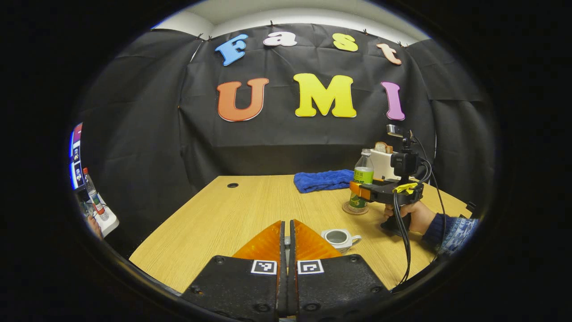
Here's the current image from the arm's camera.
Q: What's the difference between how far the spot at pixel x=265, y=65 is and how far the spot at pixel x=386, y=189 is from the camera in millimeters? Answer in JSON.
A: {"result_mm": 398}
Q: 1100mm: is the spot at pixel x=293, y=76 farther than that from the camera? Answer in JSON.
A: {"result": false}
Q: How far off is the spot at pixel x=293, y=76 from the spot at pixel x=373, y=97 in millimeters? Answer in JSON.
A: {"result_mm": 476}
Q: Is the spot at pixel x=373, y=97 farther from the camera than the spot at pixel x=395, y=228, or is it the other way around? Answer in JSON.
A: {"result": "spot at pixel x=373, y=97"}
